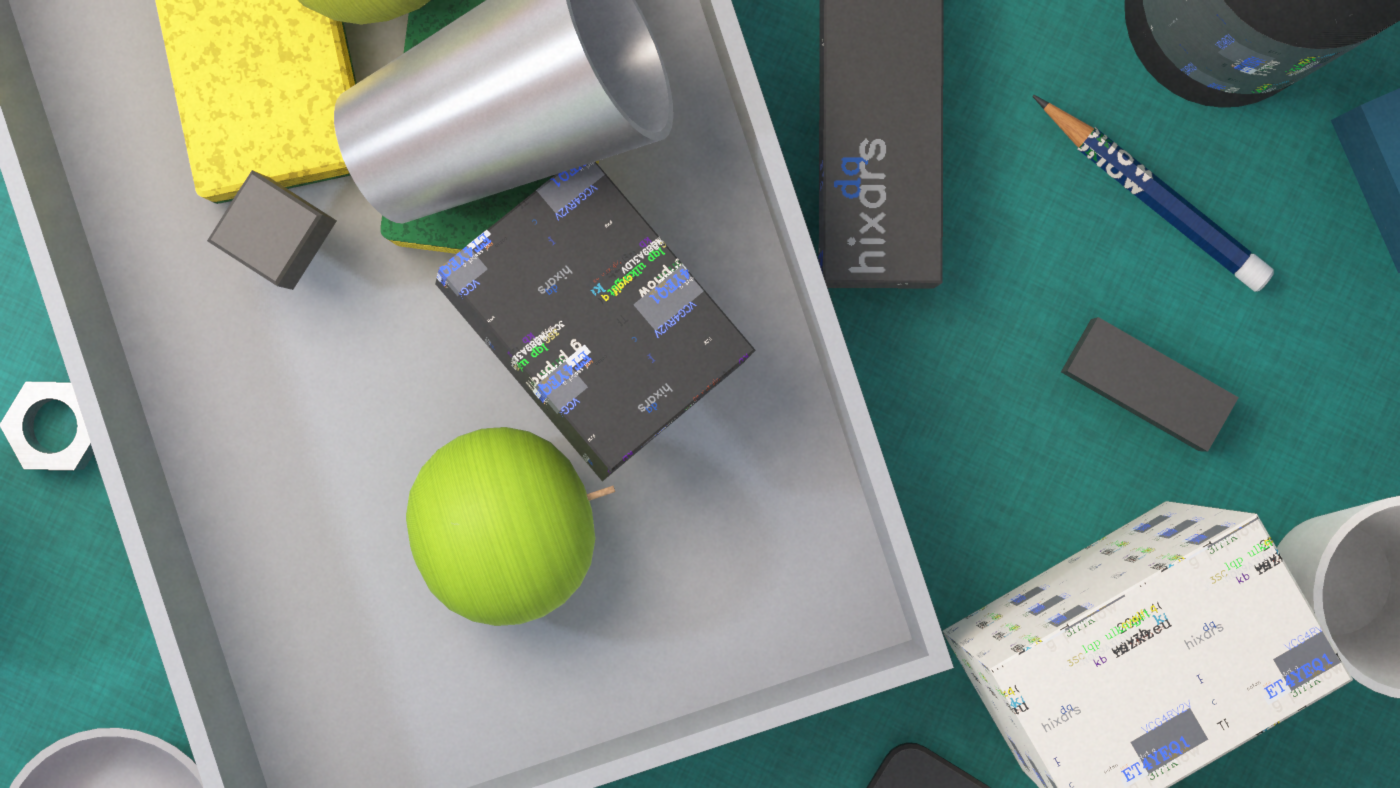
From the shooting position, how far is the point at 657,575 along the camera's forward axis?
3.221 ft

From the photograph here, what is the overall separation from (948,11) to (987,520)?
0.193 m

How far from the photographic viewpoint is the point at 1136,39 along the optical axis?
3.206 ft

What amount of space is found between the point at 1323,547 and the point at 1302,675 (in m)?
0.068

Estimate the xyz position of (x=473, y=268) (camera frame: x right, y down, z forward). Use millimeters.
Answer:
(-78, -43, 906)

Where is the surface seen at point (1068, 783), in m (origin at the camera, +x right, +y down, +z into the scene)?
(0.116, 0.122, 0.822)

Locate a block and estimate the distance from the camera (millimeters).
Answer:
[271,230], 925 millimeters

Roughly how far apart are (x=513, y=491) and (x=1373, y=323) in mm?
333

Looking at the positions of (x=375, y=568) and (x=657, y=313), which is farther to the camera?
(x=375, y=568)

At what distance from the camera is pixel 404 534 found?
982mm

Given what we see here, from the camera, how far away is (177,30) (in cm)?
95.5

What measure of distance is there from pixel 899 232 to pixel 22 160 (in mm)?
312

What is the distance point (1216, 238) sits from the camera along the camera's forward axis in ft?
3.205

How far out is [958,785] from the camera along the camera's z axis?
97.5cm

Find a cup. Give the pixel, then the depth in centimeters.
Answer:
[1354,586], 98.1 centimeters

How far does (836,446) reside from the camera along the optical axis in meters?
0.983

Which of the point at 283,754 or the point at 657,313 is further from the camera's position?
the point at 283,754

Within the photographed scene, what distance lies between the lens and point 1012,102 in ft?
3.241
